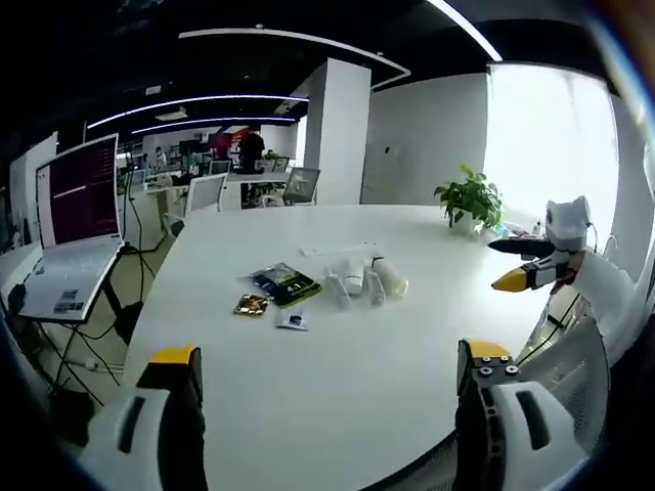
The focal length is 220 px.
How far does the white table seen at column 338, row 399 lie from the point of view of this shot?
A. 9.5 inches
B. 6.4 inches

A. 9.5 inches

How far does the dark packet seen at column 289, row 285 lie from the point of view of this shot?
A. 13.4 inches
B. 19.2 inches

B. 19.2 inches

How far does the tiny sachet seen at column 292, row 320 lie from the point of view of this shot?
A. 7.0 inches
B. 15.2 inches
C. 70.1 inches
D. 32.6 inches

B. 15.2 inches

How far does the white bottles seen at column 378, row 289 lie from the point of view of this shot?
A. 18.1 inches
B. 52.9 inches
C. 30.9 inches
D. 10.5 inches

A. 18.1 inches

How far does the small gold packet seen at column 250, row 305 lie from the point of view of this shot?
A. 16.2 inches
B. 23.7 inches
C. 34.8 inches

A. 16.2 inches

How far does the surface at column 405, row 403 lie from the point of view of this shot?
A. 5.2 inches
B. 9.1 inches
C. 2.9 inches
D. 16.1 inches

B. 9.1 inches

